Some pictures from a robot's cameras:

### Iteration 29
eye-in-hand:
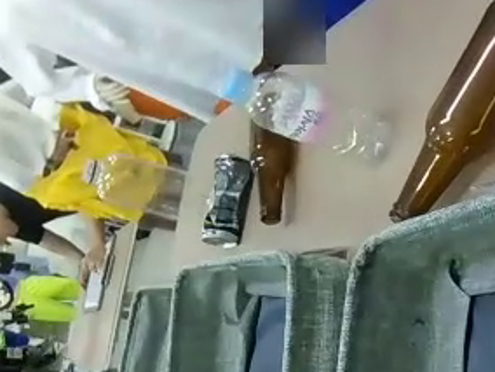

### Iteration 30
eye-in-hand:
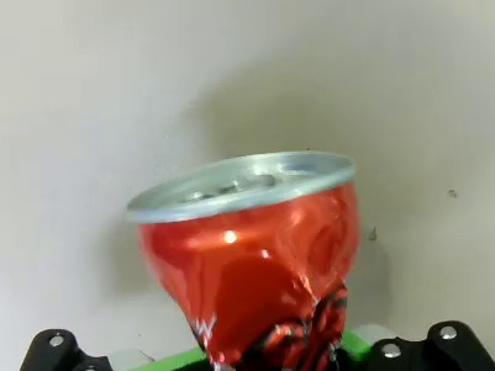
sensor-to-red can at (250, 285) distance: 98 mm
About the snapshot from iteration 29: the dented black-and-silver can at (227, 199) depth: 915 mm
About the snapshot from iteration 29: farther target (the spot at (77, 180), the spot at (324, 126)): the spot at (77, 180)
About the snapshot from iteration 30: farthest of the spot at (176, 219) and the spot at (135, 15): the spot at (135, 15)
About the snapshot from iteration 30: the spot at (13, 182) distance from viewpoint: 155 mm
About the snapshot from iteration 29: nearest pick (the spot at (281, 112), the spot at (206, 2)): the spot at (281, 112)
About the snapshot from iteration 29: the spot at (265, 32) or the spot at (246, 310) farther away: the spot at (265, 32)
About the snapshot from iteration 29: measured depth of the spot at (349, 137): 597 mm
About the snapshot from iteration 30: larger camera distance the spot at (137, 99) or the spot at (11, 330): the spot at (11, 330)
